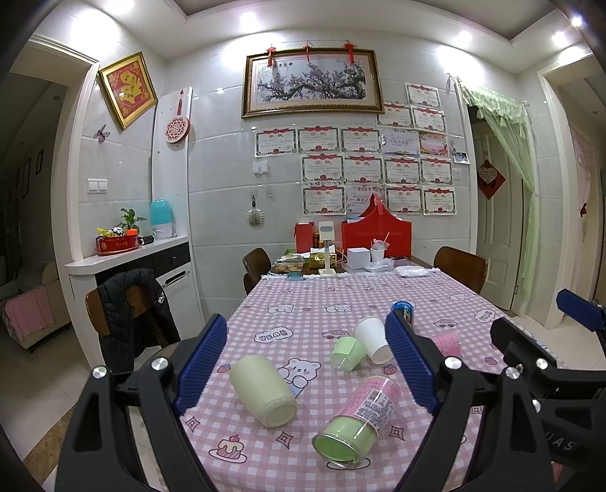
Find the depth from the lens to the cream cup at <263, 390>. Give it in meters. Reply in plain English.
The distance from the camera to the cream cup at <263, 390> is 0.275 m.
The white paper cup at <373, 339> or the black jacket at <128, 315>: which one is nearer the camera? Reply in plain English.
Of the white paper cup at <373, 339> and the black jacket at <128, 315>, the shallower in depth is the white paper cup.
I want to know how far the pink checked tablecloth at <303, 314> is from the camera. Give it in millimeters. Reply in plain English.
Measured from the camera, the pink checked tablecloth at <303, 314> is 655 mm away.
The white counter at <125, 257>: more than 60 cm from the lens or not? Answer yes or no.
yes
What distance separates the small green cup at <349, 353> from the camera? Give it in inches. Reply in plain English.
Seen from the camera, the small green cup at <349, 353> lies at a depth of 15.1 in.
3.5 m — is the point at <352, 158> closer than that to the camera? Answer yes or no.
yes
